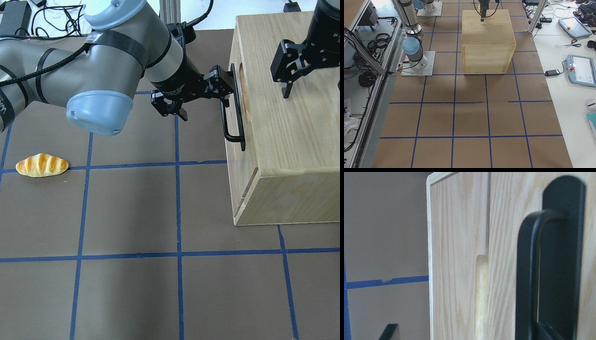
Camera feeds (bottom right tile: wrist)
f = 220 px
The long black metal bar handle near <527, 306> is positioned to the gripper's right.
